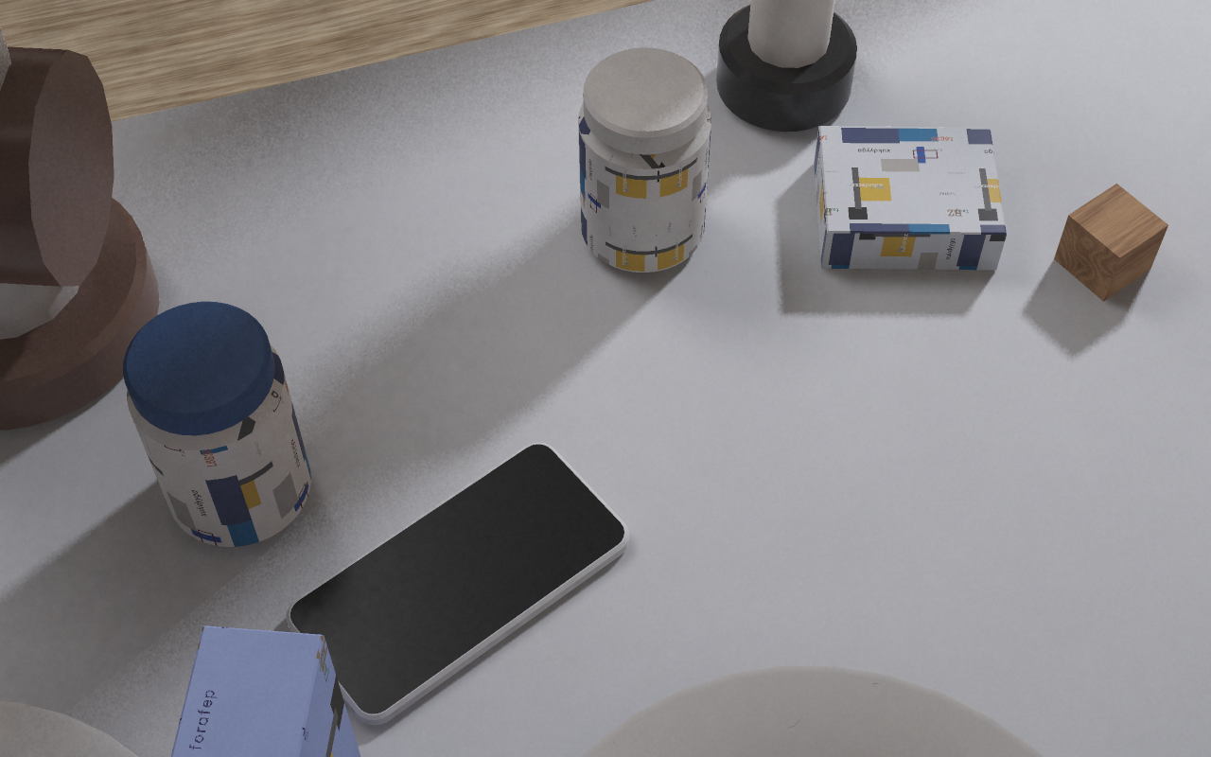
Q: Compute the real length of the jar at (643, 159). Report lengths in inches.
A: 4.3 inches
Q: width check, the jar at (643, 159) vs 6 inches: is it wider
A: no
